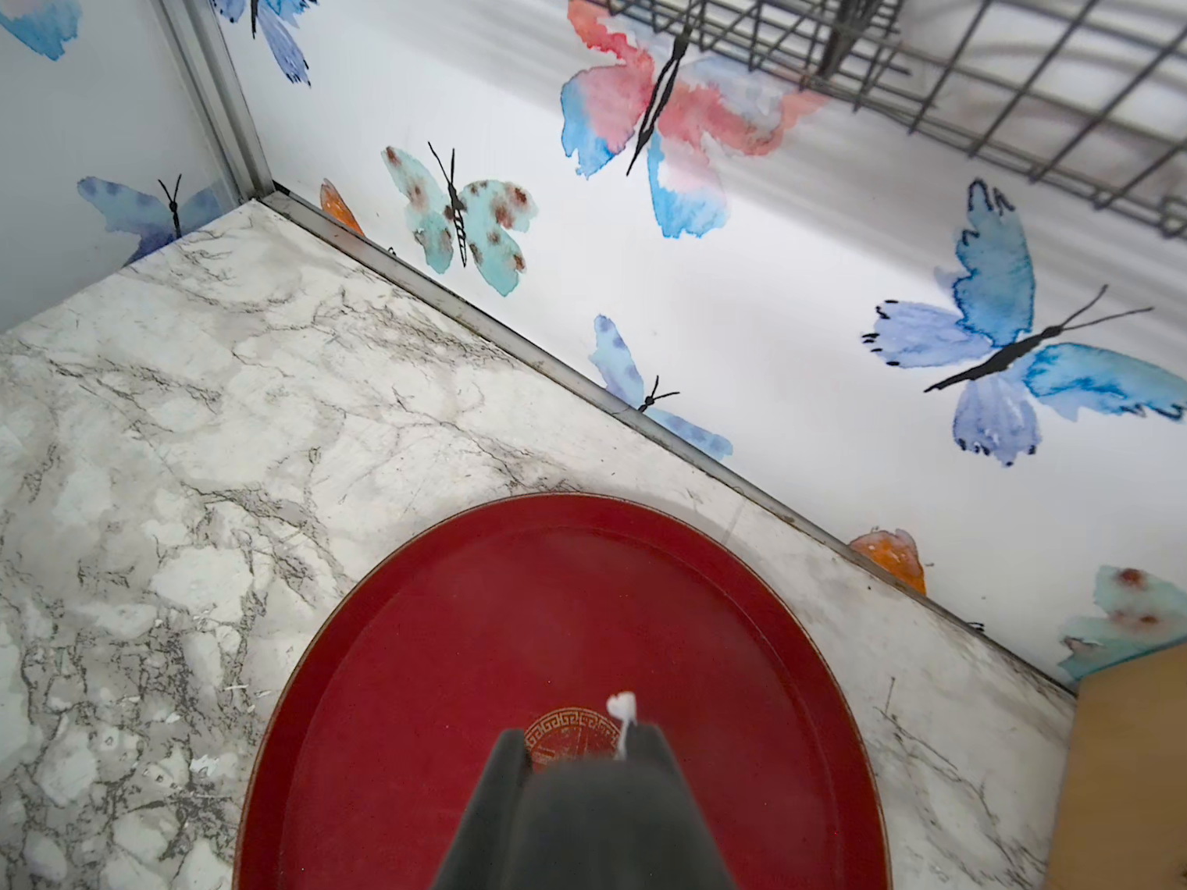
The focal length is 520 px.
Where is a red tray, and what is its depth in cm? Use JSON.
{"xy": [558, 599], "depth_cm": 32.3}
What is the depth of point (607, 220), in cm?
34.6
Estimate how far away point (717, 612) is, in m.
0.328
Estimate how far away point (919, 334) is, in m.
0.281
